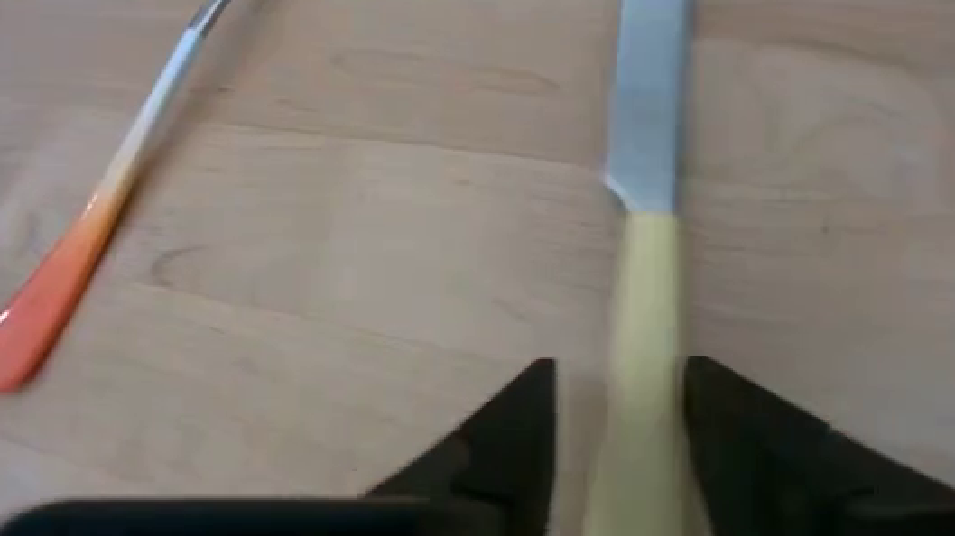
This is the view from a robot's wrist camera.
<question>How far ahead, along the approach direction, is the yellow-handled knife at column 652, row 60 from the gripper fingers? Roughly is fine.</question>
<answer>5 cm</answer>
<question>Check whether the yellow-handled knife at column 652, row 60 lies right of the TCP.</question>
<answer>yes</answer>
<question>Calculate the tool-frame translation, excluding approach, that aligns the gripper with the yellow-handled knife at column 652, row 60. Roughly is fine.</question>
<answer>right: 1 cm, up: 6 cm</answer>
